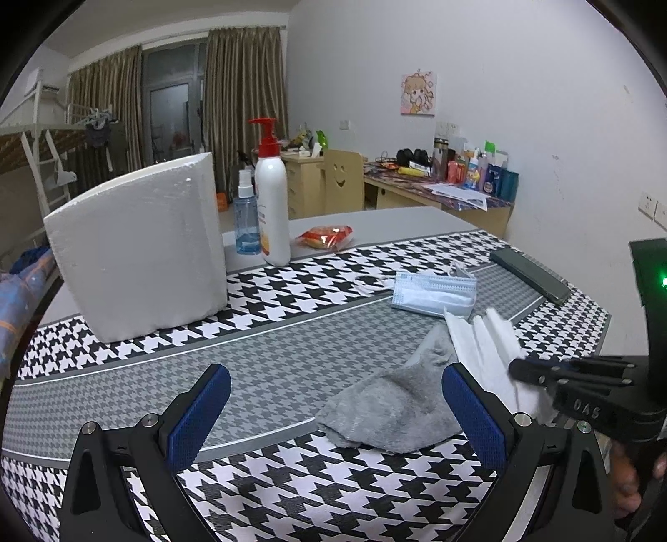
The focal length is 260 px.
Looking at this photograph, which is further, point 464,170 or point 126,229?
point 464,170

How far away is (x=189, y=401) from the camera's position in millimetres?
73

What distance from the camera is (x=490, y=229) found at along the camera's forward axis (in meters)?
0.912

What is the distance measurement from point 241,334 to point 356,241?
0.253 m

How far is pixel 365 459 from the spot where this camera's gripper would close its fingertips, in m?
0.079

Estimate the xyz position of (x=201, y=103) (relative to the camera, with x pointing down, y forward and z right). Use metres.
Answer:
(-2.558, 2.455, -1.832)

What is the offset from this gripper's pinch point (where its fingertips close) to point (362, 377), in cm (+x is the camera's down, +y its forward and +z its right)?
(3.6, 6.9, 2.2)

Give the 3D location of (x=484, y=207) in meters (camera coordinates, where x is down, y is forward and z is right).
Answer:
(-0.285, 0.741, 0.509)

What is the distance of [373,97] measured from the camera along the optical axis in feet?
4.909

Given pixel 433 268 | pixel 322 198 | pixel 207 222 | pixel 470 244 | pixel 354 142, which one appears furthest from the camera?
pixel 354 142

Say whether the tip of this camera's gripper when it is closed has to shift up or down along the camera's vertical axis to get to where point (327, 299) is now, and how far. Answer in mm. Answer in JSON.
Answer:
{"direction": "up", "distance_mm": 24}

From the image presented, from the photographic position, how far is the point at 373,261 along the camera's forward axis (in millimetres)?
362

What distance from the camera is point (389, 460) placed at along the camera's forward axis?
14.0cm

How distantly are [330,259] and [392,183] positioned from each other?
666mm

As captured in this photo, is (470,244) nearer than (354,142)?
Yes

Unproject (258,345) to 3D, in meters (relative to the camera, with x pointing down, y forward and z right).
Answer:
(0.051, 0.224, -0.071)

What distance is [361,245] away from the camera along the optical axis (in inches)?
15.78

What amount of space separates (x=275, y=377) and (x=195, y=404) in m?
0.127

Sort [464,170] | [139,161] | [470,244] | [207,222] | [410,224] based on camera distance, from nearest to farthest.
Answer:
1. [207,222]
2. [470,244]
3. [410,224]
4. [464,170]
5. [139,161]

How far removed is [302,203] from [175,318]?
1717 mm

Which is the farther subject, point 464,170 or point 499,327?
point 464,170

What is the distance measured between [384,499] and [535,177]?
48.75 inches

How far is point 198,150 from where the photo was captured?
2.823 metres

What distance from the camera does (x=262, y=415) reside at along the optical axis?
0.167 m

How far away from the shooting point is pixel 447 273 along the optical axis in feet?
1.126

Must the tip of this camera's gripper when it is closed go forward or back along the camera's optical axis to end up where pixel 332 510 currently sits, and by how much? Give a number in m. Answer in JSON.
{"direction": "back", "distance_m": 0.020}

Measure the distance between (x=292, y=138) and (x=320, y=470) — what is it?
364.6 cm
